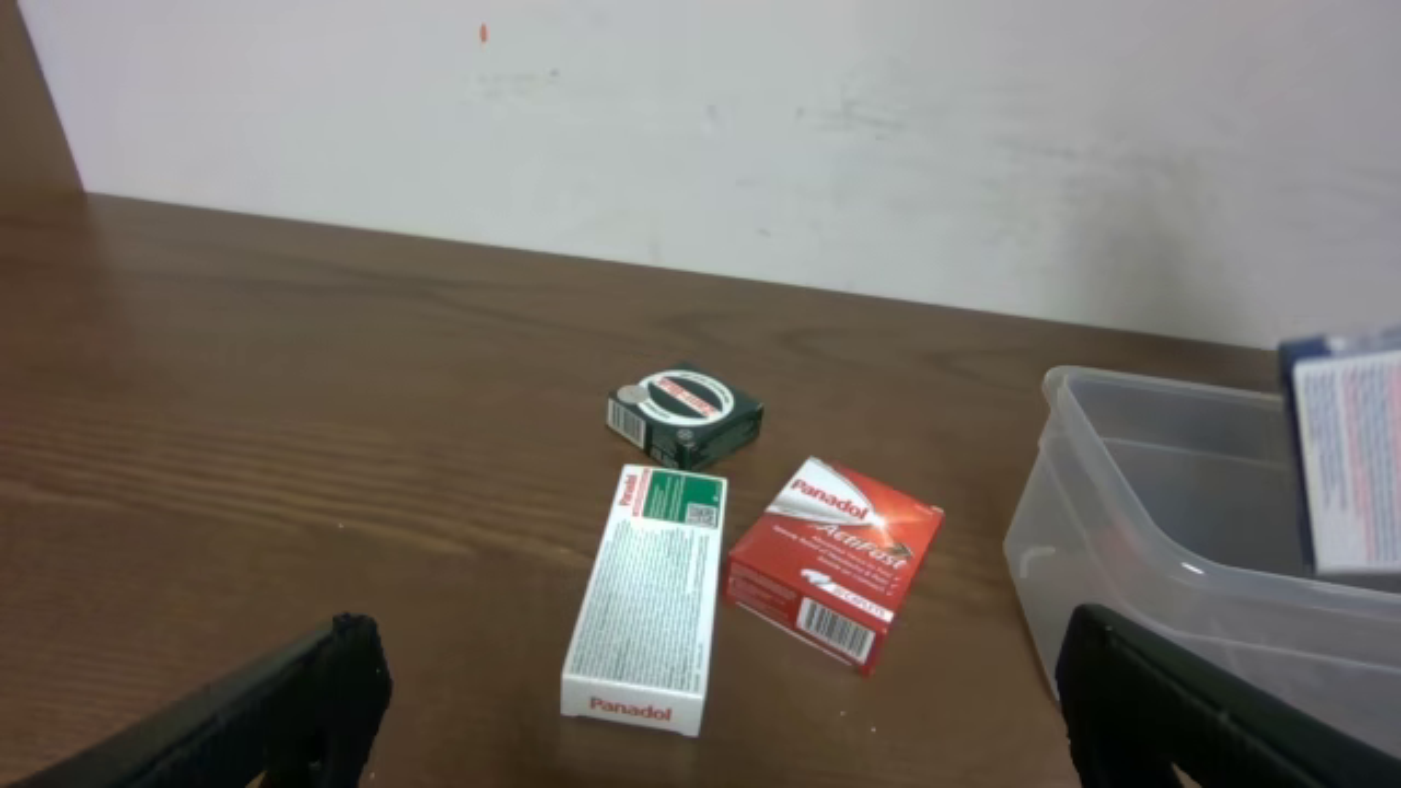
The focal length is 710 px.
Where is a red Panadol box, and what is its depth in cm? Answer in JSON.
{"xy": [828, 554], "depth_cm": 30.1}
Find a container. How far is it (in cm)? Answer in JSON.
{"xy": [1091, 548], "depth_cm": 26.6}
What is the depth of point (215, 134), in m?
0.57
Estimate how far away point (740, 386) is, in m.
0.46
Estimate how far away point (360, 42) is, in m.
0.53
